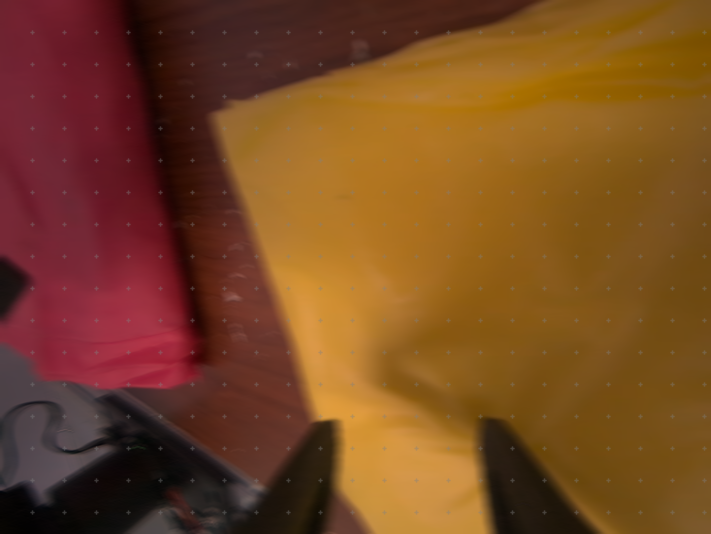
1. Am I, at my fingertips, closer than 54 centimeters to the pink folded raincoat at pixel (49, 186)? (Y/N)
Y
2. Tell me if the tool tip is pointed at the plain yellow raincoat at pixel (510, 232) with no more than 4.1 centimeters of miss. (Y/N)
N
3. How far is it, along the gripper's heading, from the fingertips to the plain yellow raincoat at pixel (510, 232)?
2.2 centimeters
